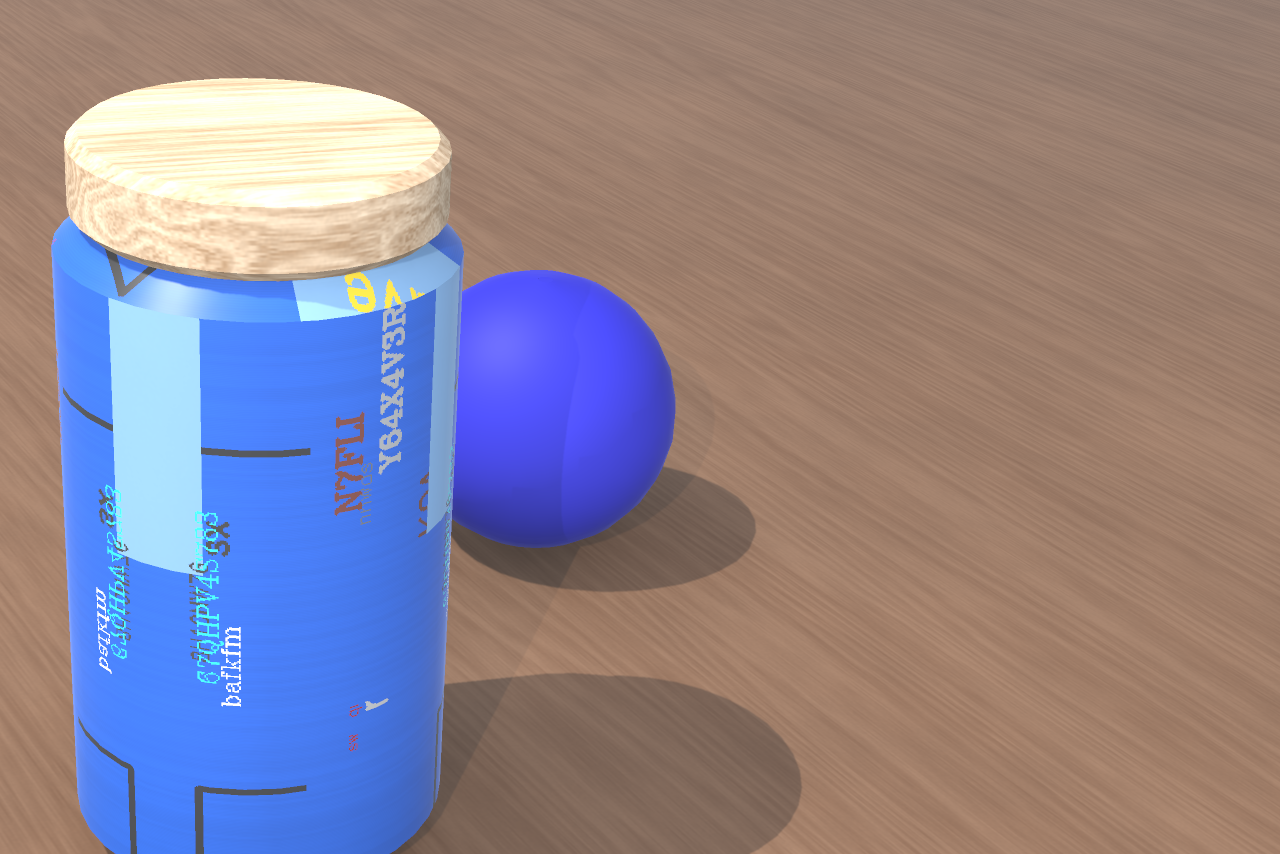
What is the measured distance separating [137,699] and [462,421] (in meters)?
0.129

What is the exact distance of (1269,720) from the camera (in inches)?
17.93

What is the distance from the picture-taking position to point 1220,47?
1.004 m

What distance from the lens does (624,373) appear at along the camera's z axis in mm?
468

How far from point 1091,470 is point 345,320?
29.6 centimetres

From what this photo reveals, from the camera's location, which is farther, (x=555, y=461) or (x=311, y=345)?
(x=555, y=461)

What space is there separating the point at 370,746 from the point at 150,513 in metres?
0.060

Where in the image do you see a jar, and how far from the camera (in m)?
[257, 464], 0.329 m

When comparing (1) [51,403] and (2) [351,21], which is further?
(2) [351,21]

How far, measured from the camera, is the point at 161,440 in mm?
329

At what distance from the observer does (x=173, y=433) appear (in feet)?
1.074

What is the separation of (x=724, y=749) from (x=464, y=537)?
0.338 feet

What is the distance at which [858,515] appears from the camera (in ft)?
1.733

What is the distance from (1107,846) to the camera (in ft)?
1.340

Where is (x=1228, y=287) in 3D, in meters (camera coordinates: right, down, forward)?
(0.202, -0.048, 0.701)

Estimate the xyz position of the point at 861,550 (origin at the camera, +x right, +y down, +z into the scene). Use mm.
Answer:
(55, 31, 511)

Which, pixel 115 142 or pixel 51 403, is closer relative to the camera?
pixel 115 142

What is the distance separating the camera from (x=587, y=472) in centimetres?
46.6
